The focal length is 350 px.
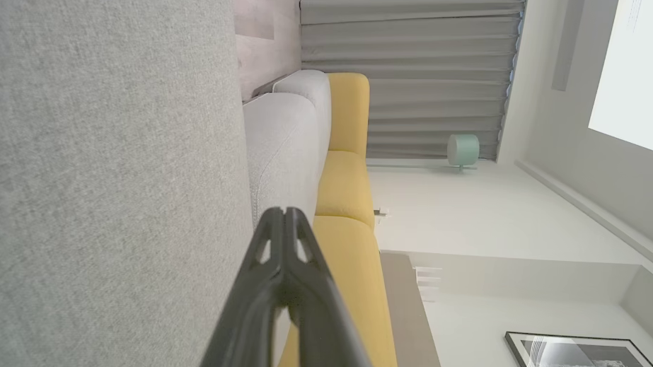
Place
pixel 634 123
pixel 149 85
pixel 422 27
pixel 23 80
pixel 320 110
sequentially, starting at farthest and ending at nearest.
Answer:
pixel 422 27 > pixel 634 123 > pixel 320 110 > pixel 149 85 > pixel 23 80

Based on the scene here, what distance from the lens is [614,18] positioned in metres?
2.392

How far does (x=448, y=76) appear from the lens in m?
3.425

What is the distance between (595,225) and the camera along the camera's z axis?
7.852 feet

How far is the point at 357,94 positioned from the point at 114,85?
269.3cm

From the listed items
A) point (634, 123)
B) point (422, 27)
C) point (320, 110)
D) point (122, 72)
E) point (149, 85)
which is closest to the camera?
point (122, 72)

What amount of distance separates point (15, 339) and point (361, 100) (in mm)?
2766

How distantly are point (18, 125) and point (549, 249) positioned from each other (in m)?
2.440

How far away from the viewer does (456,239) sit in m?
2.176

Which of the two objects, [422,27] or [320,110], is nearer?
[320,110]

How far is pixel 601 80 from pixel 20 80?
3075mm

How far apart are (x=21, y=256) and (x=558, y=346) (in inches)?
81.43

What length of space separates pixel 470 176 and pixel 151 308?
3375mm

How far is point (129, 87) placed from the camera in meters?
0.158

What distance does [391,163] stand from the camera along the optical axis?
139.51 inches

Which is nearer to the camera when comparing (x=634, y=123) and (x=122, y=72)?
(x=122, y=72)

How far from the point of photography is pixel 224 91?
297mm

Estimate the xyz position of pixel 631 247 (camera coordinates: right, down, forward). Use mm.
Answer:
(1752, 369, 2147)

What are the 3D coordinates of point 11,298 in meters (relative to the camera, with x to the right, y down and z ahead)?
(-0.105, 0.039, 0.100)

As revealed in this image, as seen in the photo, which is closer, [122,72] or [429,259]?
[122,72]

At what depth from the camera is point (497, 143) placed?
3575mm

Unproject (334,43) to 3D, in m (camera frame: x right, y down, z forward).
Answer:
(0.074, -1.345, 3.375)

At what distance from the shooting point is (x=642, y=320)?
1.873m
